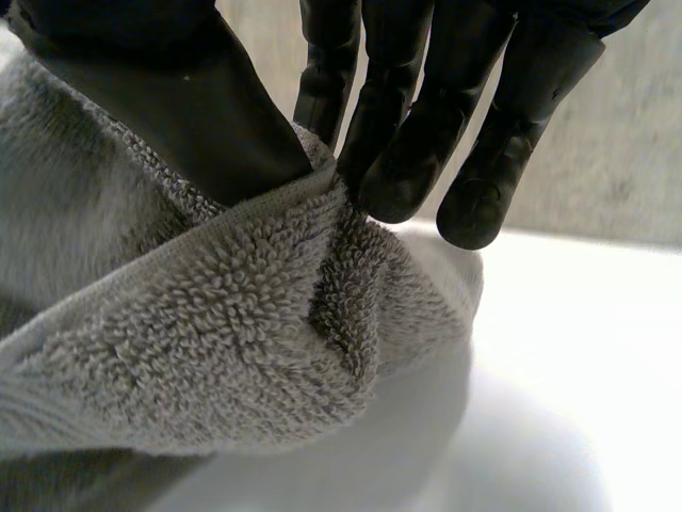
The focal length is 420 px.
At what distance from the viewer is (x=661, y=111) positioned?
1.669 ft

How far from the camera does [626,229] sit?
0.56 meters

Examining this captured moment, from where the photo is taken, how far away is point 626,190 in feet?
1.79

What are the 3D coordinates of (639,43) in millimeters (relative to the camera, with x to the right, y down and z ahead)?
(366, -253, 504)

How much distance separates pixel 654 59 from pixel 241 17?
2.219ft

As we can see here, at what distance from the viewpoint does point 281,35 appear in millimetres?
762

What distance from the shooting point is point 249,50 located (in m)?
0.81

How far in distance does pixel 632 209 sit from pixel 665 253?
7.4 centimetres

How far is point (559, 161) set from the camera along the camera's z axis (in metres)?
0.58

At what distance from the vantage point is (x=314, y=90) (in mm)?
145

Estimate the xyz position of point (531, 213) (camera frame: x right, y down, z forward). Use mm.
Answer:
(285, -57, 614)

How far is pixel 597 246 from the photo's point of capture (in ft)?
1.75

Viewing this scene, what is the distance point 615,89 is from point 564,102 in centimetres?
5.8

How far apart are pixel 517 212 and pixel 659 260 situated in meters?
0.19

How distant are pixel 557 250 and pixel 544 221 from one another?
0.10m

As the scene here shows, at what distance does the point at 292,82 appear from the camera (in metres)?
0.78

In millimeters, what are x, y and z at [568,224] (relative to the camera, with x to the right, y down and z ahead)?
(327, -40, 591)

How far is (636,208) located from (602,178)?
0.187 feet
